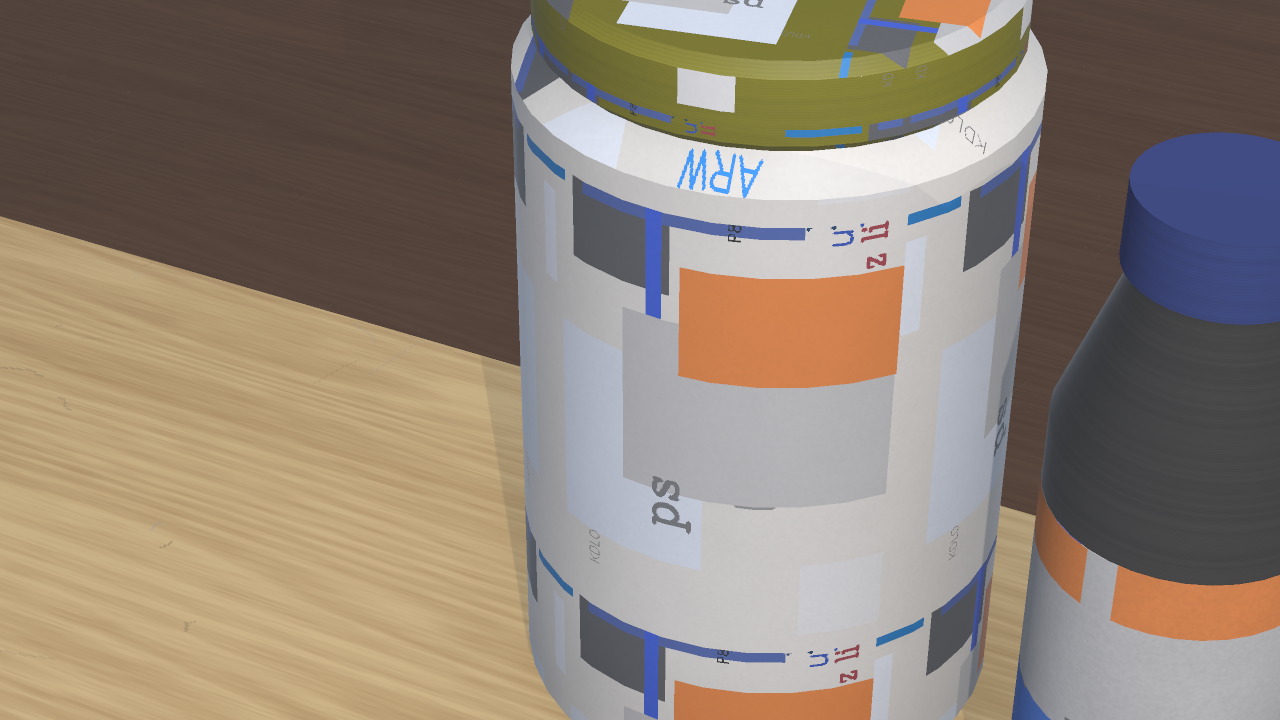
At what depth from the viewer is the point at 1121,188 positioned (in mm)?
2193

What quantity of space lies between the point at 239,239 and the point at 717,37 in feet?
5.888

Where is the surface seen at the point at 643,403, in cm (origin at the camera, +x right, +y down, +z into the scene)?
(0.1, 0.7, 39.7)

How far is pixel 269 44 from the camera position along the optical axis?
239.9 cm

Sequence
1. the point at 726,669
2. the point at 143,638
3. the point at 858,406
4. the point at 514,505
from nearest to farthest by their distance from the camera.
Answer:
1. the point at 858,406
2. the point at 726,669
3. the point at 143,638
4. the point at 514,505

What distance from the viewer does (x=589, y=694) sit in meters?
0.443

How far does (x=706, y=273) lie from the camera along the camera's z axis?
14.86 inches

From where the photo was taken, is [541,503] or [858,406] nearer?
[858,406]

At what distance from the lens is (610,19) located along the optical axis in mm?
370

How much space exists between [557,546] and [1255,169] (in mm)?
138

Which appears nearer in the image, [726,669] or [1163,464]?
[1163,464]

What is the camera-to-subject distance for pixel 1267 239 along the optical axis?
0.345 metres

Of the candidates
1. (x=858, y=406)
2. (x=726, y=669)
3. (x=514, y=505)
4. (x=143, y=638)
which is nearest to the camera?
(x=858, y=406)

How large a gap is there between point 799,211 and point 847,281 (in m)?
0.015

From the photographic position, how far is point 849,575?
1.353 feet

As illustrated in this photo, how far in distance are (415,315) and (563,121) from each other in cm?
166.2

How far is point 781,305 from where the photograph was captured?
379mm

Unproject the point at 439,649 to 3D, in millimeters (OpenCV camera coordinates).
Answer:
(-38, 54, 476)

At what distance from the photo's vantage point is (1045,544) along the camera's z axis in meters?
0.388

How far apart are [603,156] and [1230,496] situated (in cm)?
10.3

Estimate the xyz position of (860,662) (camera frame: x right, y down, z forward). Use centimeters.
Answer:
(3.7, 5.1, 42.5)

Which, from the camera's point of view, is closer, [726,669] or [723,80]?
[723,80]

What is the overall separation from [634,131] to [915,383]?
61mm
